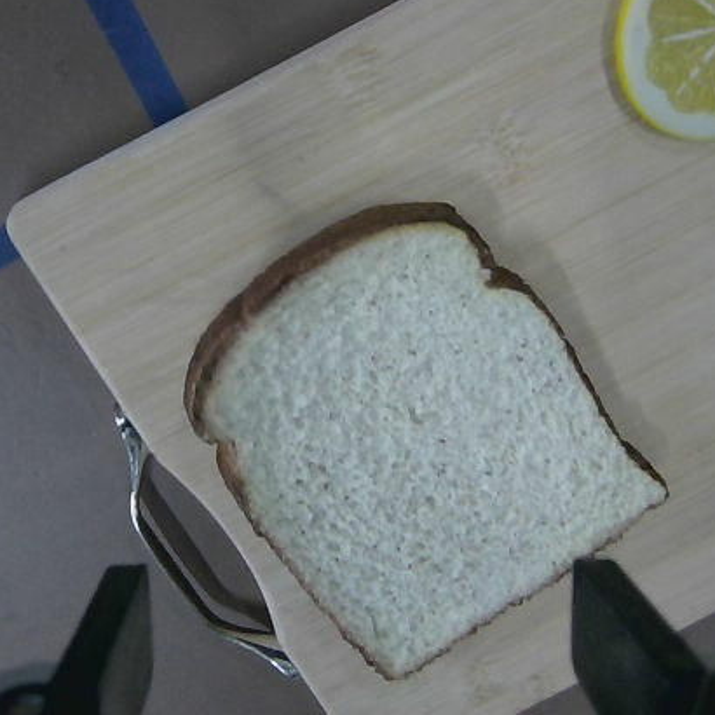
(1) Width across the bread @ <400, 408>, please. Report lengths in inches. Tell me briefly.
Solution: From the image, the width of the bread @ <400, 408> is estimated at 3.9 in.
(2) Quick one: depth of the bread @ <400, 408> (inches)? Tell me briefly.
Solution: The bread @ <400, 408> appears at a camera distance of 8.8 in.
